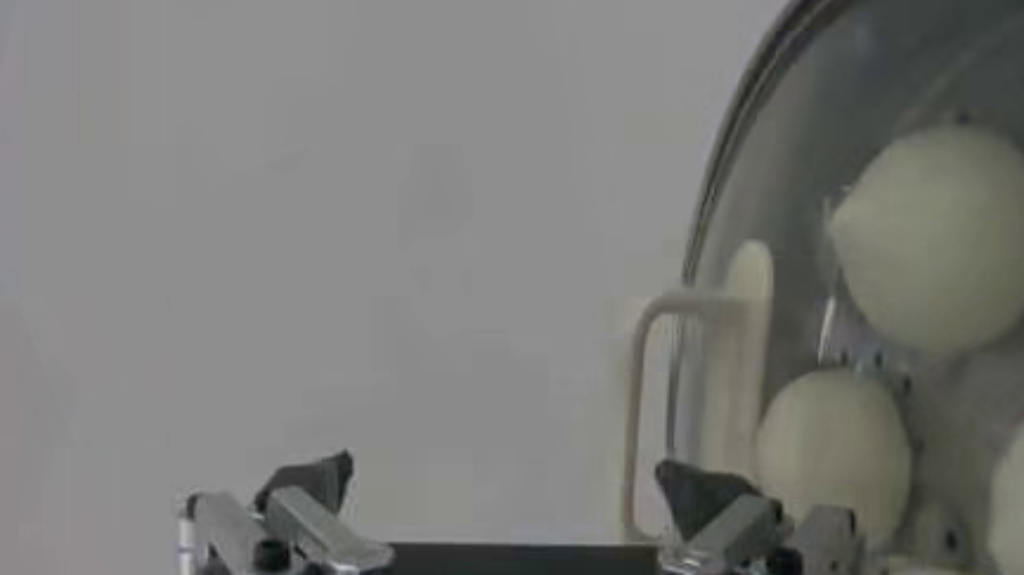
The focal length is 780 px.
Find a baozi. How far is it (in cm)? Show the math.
Pixel: (937, 235)
Opposite edges: (906, 136), (984, 344)
Size in pixels = sqrt((984 - 906)^2 + (344 - 136)^2) = 222 px
Physical size: about 7.7 cm
Depth = focal length * physical size / size in pixels = 780 * 7.7 / 222 = 27.1 cm
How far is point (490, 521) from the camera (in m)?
0.554
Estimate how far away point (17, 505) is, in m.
0.554
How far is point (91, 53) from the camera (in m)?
0.545
